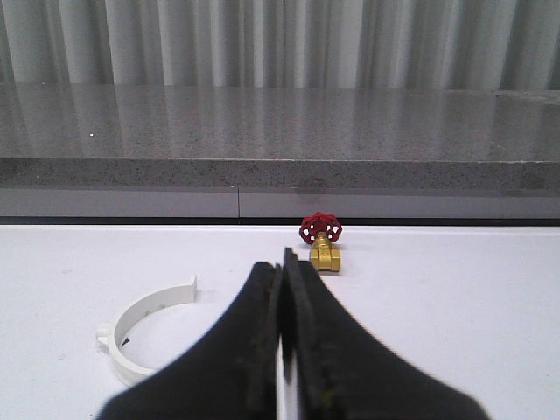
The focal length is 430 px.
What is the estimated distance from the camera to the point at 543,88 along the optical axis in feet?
3.705

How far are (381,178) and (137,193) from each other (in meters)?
0.329

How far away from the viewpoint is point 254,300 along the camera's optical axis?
0.098 m

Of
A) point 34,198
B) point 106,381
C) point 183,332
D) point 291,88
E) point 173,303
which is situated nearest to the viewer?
point 106,381

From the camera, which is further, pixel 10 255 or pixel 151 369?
pixel 10 255

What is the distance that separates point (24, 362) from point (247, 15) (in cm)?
92.0

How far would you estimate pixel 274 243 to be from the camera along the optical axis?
1.809ft

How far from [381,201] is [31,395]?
1.464 feet

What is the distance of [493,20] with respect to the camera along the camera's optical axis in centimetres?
107.8

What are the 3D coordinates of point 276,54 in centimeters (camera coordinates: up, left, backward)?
(34.8, 1.2, -110.0)

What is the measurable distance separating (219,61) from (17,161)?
61.9 cm

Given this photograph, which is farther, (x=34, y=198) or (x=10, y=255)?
(x=34, y=198)

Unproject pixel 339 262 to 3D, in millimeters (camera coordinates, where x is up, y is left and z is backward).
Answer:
(-80, -66, -479)

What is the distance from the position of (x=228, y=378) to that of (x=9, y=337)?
41.5cm

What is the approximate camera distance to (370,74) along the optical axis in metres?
1.138

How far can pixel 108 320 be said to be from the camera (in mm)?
412

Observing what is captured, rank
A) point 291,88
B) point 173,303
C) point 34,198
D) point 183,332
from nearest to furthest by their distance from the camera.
point 183,332 → point 173,303 → point 34,198 → point 291,88

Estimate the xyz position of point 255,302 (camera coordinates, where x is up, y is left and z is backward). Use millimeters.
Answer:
(-25, 6, -97)

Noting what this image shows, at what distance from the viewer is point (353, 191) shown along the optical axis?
0.587 meters

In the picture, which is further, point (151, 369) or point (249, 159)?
point (249, 159)

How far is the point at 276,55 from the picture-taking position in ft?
3.617

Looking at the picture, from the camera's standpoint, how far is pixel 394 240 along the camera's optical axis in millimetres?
561

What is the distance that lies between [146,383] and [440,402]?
4.2 cm
